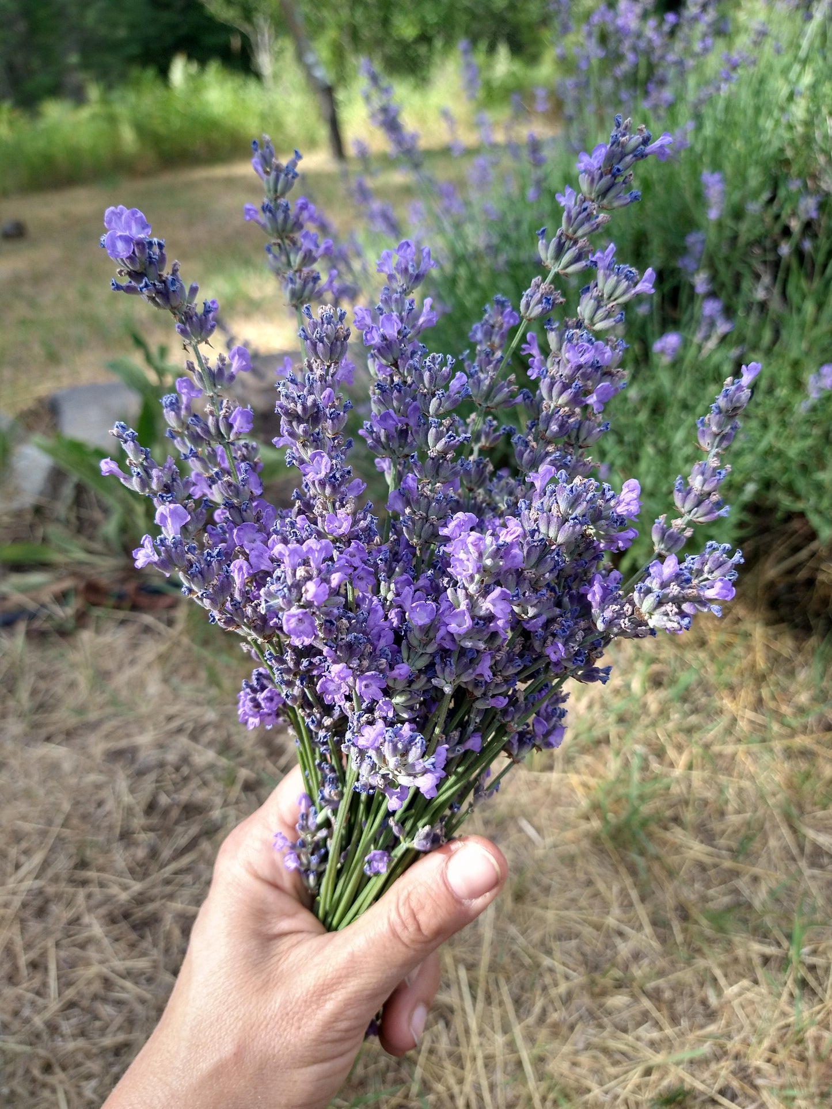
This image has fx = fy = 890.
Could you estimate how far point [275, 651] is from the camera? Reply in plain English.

Roughly 24.1 centimeters from the viewpoint.

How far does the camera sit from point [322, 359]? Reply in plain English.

It's about 23.3 centimeters away.

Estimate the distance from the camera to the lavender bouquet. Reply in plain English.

It's 22.5 centimeters away.

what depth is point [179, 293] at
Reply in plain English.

Somewhere near 22.5 centimeters.

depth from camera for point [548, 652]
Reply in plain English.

It's about 22.8 centimeters away.

